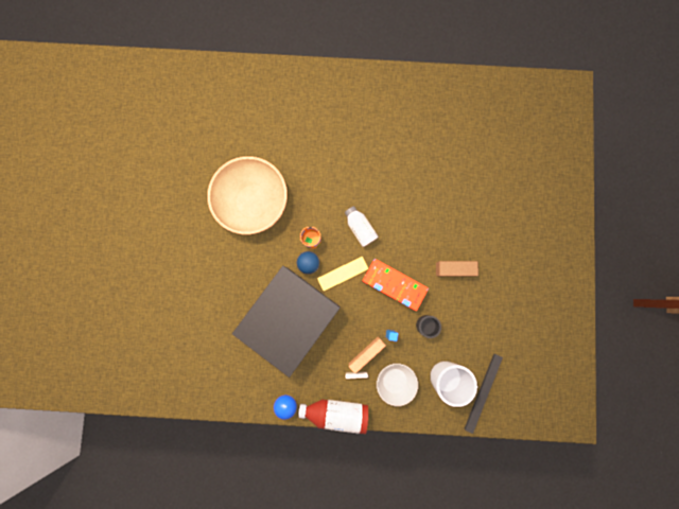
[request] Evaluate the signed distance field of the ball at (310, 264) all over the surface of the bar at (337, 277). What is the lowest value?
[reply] 0.9 inches.
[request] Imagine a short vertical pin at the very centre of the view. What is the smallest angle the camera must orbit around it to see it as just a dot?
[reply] 6 degrees.
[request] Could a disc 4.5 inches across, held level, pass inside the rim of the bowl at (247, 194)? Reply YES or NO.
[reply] YES.
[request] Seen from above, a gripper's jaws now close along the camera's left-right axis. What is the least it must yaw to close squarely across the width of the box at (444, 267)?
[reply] 88 degrees.
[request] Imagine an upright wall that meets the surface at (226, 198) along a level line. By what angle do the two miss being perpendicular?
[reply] 35 degrees.
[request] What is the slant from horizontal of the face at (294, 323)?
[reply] 0 degrees.
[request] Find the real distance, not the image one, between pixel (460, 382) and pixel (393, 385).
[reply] 6.5 inches.
